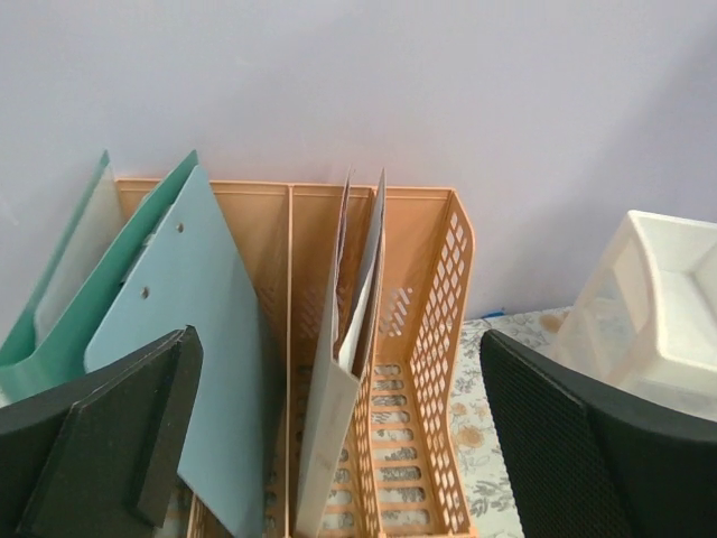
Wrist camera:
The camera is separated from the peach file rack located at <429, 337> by fifty-five centimetres.
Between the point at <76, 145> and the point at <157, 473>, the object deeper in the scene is the point at <76, 145>.
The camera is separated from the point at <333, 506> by fifty centimetres.
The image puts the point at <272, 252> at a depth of fifty centimetres.
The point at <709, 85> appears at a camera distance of fifty-seven centimetres.
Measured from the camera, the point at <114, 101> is thirty-nine centimetres away.
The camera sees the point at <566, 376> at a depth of ten centimetres.
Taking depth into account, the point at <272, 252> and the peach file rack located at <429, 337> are twenty centimetres apart.
